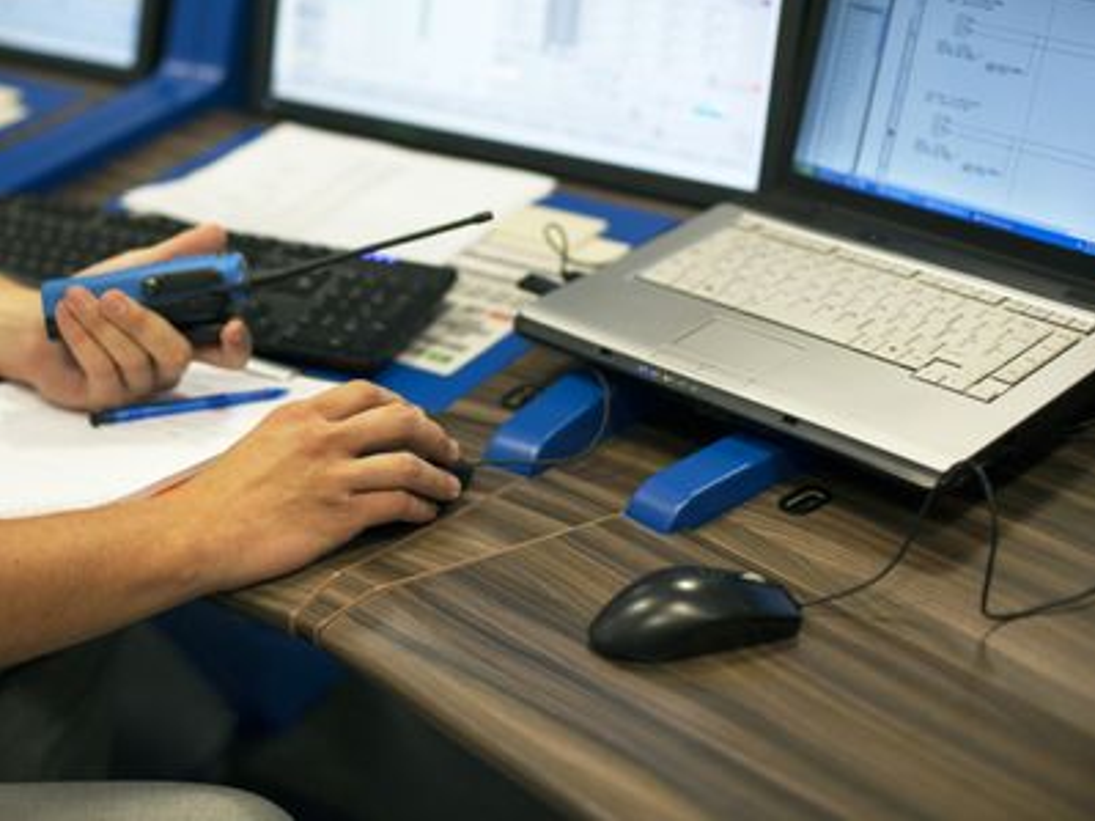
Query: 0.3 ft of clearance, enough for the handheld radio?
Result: yes
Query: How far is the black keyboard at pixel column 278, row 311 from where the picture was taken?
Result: 5 ft
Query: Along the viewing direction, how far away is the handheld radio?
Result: 5 ft
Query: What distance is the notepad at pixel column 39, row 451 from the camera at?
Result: 5 ft
